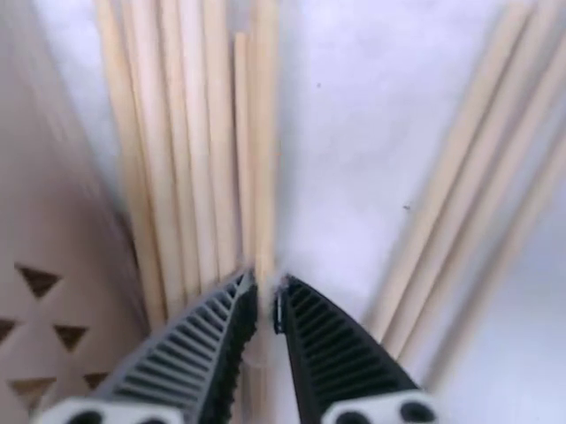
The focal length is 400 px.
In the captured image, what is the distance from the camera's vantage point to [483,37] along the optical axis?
0.130m

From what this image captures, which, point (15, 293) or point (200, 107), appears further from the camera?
point (200, 107)

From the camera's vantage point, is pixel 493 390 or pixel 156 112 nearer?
pixel 156 112

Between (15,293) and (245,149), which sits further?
(245,149)

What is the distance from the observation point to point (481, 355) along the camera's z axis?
17.5 cm

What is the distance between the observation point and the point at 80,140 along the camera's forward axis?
0.468ft

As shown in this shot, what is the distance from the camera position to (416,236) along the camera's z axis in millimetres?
151

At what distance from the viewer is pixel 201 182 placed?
0.143 meters

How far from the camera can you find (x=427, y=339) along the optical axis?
0.172 meters

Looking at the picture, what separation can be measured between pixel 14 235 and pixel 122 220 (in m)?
0.073

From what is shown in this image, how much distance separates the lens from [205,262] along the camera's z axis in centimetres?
15.7

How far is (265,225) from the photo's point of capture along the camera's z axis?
0.492 feet

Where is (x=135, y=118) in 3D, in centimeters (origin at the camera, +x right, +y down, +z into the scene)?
(-4.7, -3.0, 13.7)

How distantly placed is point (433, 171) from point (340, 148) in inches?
1.38

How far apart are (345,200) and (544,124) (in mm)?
72

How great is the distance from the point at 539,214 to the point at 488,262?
0.085 feet

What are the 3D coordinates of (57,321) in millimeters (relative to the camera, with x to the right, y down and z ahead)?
(-49, 26, 91)

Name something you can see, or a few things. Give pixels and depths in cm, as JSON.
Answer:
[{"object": "basket wall", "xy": [44, 264], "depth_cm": 9.1}]
